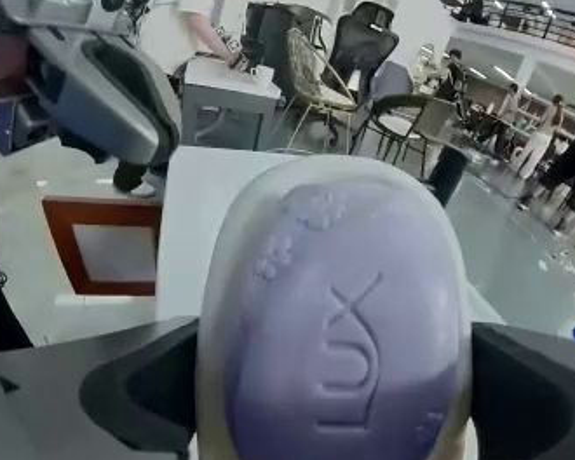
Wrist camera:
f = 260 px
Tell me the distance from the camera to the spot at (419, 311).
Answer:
Roughly 6.0 cm.
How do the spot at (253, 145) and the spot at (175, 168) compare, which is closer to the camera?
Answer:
It looks like the spot at (175, 168) is nearer.
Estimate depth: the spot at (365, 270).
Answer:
The camera is 6.1 cm from the spot at (365, 270).
